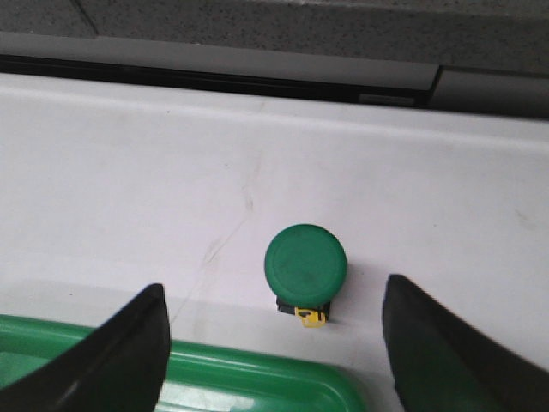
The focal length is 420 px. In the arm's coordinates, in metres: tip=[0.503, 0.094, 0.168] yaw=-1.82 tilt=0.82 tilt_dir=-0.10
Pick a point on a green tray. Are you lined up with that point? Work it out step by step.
Green tray: pixel (208, 378)
Spot straight below the gripper: (317, 356)
Offset right in the image ~ -0.058 m
Offset up in the image ~ -0.010 m
Image right, in the arm's axes = (cos(yaw), sin(yaw)) = (cos(-1.82), sin(-1.82)) = (-0.247, -0.969)
Image up, in the arm's axes = (-sin(yaw), cos(yaw)) = (0.969, -0.247)
Move = offset right * image right + offset up * image up = -0.058 * (-0.247, -0.969) + (-0.010) * (0.969, -0.247) = (0.005, 0.059) m
Goal = tip + move = (0.503, 0.094) + (0.005, 0.059) = (0.508, 0.153) m
Length of the move = sqrt(0.005**2 + 0.059**2) = 0.059 m
Lined up (within 0.02 m)? 0.059 >= 0.02, so no
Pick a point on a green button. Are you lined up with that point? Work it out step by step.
Green button: pixel (305, 261)
Spot straight below the gripper: (317, 356)
Offset right in the image ~ 0.003 m
Offset up in the image ~ 0.032 m
Image right, in the arm's axes = (cos(yaw), sin(yaw)) = (cos(-1.82), sin(-1.82)) = (-0.247, -0.969)
Image up, in the arm's axes = (-sin(yaw), cos(yaw)) = (0.969, -0.247)
Move = offset right * image right + offset up * image up = 0.003 * (-0.247, -0.969) + 0.032 * (0.969, -0.247) = (0.030, -0.011) m
Goal = tip + move = (0.503, 0.094) + (0.030, -0.011) = (0.533, 0.083) m
Length of the move = sqrt(0.030**2 + (-0.011)**2) = 0.032 m
Lined up (within 0.02 m)? 0.032 >= 0.02, so no
